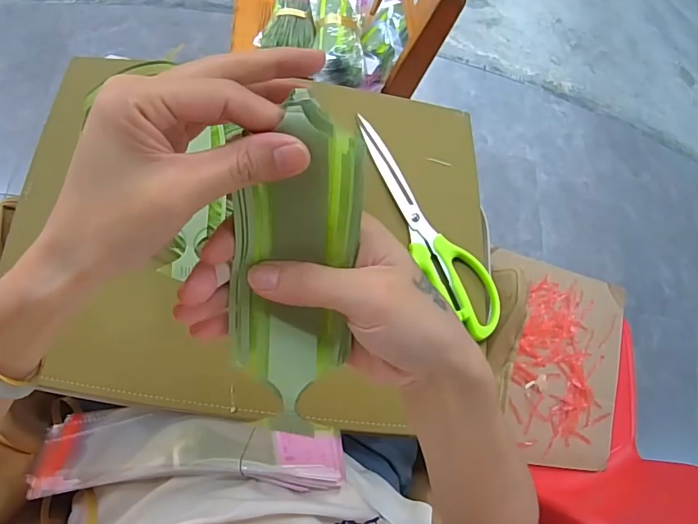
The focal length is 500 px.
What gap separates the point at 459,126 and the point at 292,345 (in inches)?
15.57

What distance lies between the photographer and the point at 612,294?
741 mm

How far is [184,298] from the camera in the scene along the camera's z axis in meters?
0.207

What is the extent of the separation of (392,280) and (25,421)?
1.260ft

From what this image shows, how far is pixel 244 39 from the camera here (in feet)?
2.628

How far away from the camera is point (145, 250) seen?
17.3cm

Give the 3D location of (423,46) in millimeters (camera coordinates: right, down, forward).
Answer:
(121, -313, 690)

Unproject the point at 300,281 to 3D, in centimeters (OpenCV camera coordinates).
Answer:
(-2.1, 0.9, 21.6)

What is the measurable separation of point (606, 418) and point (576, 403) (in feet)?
0.234

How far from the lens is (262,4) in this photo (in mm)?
838

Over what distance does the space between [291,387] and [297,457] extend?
144 mm

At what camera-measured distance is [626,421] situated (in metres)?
0.698

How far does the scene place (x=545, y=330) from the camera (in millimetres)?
691

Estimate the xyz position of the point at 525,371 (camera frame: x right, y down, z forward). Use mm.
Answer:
(252, 146, 666)

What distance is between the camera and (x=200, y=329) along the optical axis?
0.233 m

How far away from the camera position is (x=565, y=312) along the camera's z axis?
0.712 meters
